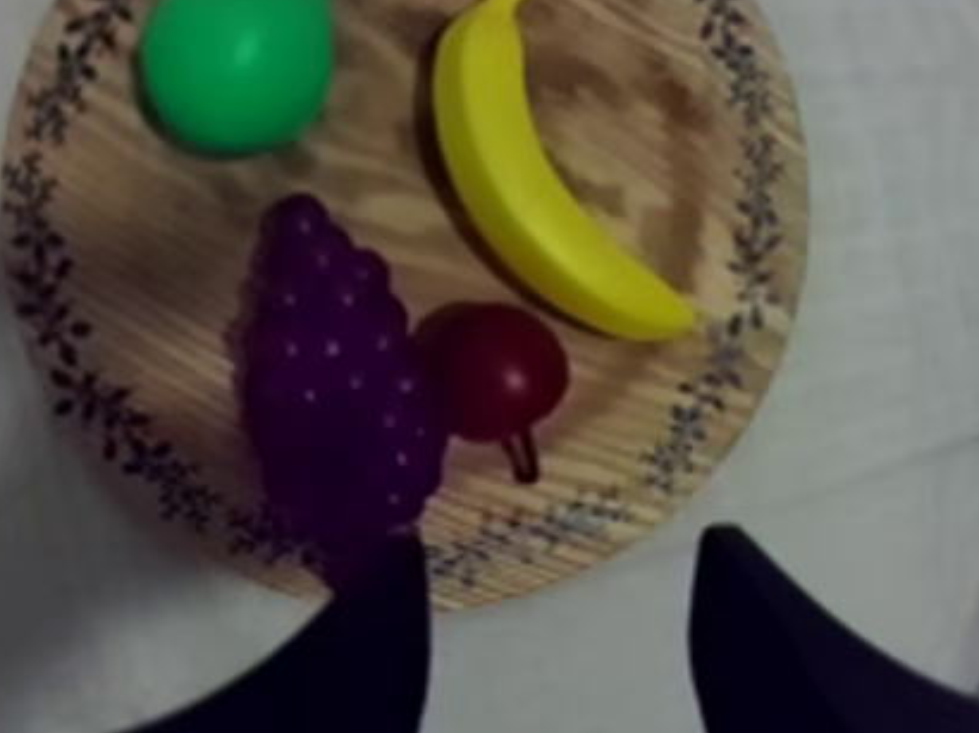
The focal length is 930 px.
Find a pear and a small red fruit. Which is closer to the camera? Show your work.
Pear: pixel (237, 58), depth ≈ 27.2 cm
Small red fruit: pixel (493, 371), depth ≈ 31.6 cm
Depths: 27.2 < 31.6
Closer to the camera: pear
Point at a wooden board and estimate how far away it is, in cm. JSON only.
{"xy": [376, 182], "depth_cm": 34.4}
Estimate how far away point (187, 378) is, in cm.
32.4
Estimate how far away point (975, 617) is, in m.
0.434
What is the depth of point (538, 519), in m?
0.358
